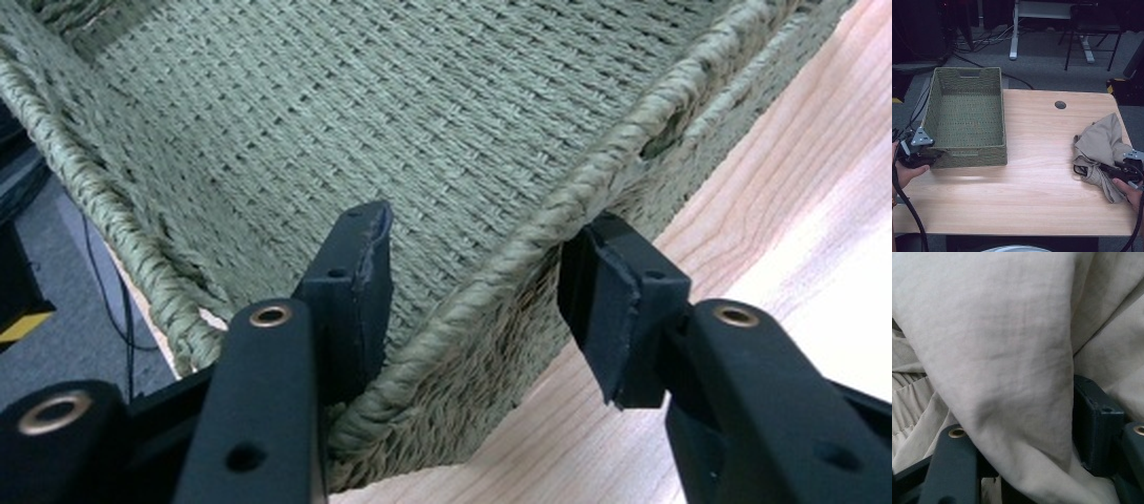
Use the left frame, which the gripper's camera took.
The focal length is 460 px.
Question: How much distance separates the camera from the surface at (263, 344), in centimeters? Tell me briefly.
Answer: The range from the camera to the surface at (263, 344) is 6.9 centimeters.

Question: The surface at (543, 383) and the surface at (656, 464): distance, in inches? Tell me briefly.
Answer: Measured in 3D, the distance from the surface at (543, 383) to the surface at (656, 464) is 1.8 inches.

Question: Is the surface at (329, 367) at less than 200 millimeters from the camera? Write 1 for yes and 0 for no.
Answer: 1

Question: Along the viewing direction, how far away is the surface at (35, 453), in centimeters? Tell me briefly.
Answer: The depth of the surface at (35, 453) is 5.1 centimeters.

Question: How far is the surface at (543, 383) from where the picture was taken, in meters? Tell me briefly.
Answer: In this image, the depth of the surface at (543, 383) is roughly 0.178 meters.

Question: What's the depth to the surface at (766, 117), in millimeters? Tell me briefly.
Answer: Looking through the camera, the surface at (766, 117) is about 204 millimeters away.

